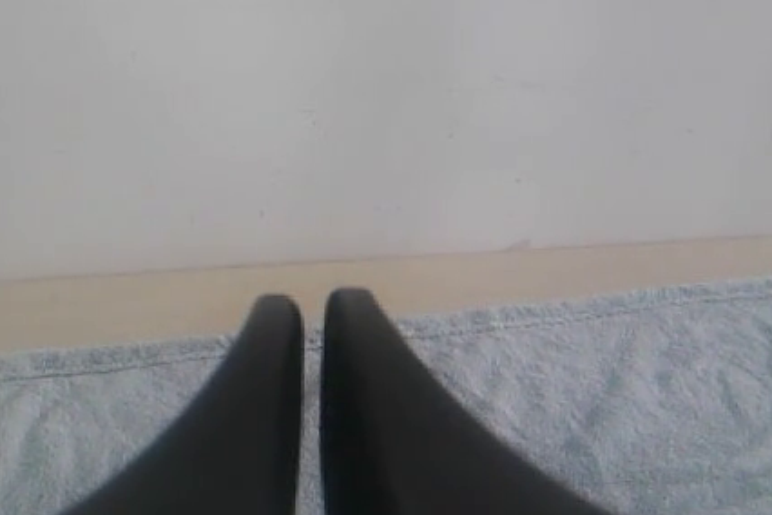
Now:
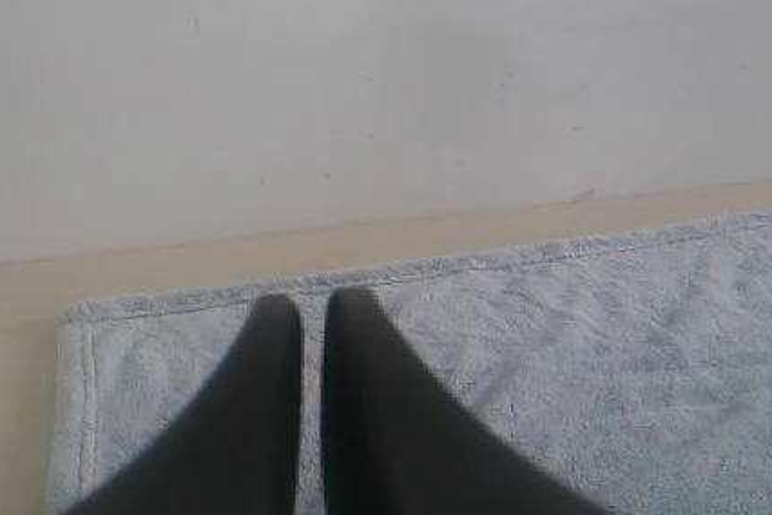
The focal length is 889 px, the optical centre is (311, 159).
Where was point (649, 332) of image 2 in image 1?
[568, 435]
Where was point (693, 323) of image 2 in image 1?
[611, 426]
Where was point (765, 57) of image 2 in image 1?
[714, 123]
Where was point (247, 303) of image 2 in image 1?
[165, 367]
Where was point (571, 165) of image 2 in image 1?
[510, 217]
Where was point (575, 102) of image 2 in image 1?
[521, 157]
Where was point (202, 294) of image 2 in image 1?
[118, 351]
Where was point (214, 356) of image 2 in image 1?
[125, 437]
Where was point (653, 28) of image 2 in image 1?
[607, 89]
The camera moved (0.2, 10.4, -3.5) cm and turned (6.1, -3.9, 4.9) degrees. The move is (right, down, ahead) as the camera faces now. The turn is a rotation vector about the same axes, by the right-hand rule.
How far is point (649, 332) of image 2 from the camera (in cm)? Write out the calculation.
Same point in image 1: (568, 435)
Lens distortion: small
Without the rotation = (568, 435) rotated by (-6.1, 3.9, -4.9) degrees = (675, 523)
Disparity in y = 523 − 332 = 191 px
Pixels from centre = 523 − 159 = 364 px
Depth = (focal length × move down − pixels from centre × move ahead) / disparity = (889 × 10.4 − 364 × (-3.5)) / 191 = (9245.6 − (-1274)) / 191 = 10519.6 / 191 = 55.1 cm
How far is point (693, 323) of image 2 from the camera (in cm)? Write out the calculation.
Same point in image 1: (611, 426)
Lens distortion: small
Without the rotation = (611, 426) rotated by (-6.1, 3.9, -4.9) degrees = (721, 510)
Disparity in y = 510 − 323 = 187 px
Pixels from centre = 510 − 159 = 351 px
Depth = (focal length × move down − pixels from centre × move ahead) / disparity = (889 × 10.4 − 351 × (-3.5)) / 187 = (9245.6 − (-1228.5)) / 187 = 10474.1 / 187 = 56.0 cm
